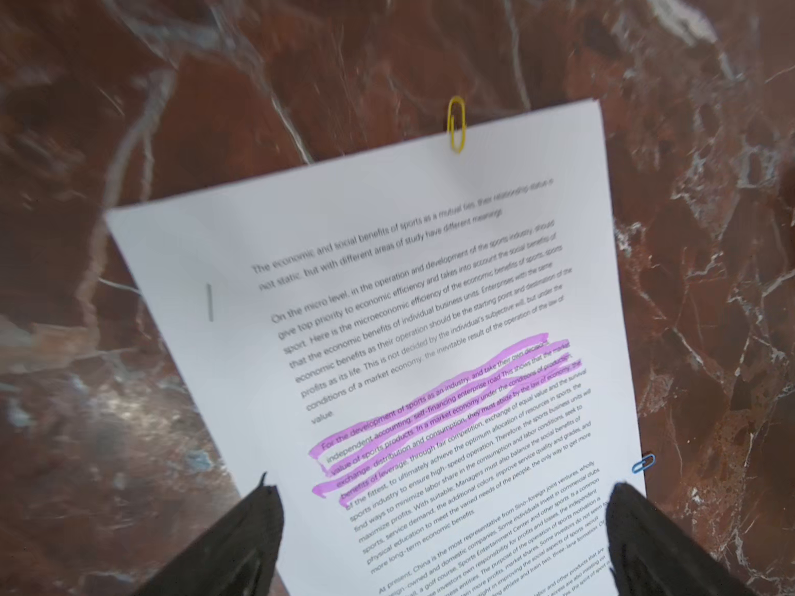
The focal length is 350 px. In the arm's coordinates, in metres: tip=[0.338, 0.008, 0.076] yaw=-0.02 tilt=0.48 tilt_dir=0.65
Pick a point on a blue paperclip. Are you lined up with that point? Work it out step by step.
Blue paperclip: pixel (646, 461)
Where the gripper would land: (382, 396)
Gap right in the picture ≈ 0.178 m
Gap up in the picture ≈ -0.072 m
Picture right, in the arm's axes = (cos(yaw), sin(yaw)) = (cos(-0.02), sin(-0.02)) = (1.000, -0.020)
Picture up, in the arm's axes = (-sin(yaw), cos(yaw)) = (0.020, 1.000)
Move = gap right · picture right + gap up · picture up = 0.178 · (1.000, -0.020) + (-0.072) · (0.020, 1.000) = (0.177, -0.076) m
New position = tip + move = (0.338, 0.008) + (0.177, -0.076) = (0.515, -0.068) m
Distance to move = √(0.177² + (-0.076)²) = 0.193 m
Lined up (within 0.02 m)? 0.193 ≥ 0.02, so no
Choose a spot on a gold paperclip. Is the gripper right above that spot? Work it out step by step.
Gold paperclip: pixel (458, 99)
Where the gripper would land: (382, 396)
Gap right in the picture ≈ 0.040 m
Gap up in the picture ≈ 0.125 m
Picture right, in the arm's axes = (cos(yaw), sin(yaw)) = (cos(-0.02), sin(-0.02)) = (1.000, -0.020)
Picture up, in the arm's axes = (-sin(yaw), cos(yaw)) = (0.020, 1.000)
Move = gap right · picture right + gap up · picture up = 0.040 · (1.000, -0.020) + 0.125 · (0.020, 1.000) = (0.043, 0.124) m
New position = tip + move = (0.338, 0.008) + (0.043, 0.124) = (0.381, 0.132) m
Distance to move = √(0.043² + 0.124²) = 0.131 m
Lined up (within 0.02 m)? 0.131 ≥ 0.02, so no
